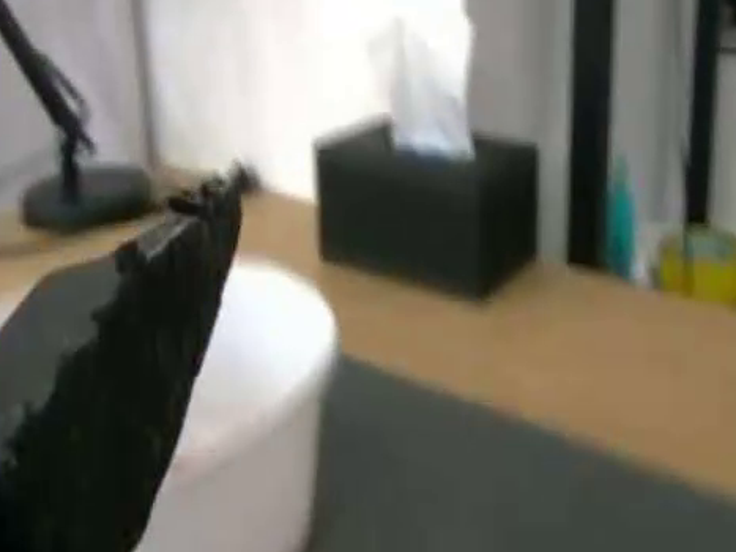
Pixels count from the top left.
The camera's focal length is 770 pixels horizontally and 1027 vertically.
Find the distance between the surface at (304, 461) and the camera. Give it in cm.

around 44.0 centimeters

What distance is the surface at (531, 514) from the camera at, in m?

around 0.487 meters

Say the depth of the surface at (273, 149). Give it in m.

around 1.036 meters

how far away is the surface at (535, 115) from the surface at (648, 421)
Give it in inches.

around 18.2 inches

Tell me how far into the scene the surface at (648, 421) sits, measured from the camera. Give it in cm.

around 55.3 centimeters

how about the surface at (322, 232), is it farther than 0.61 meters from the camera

yes

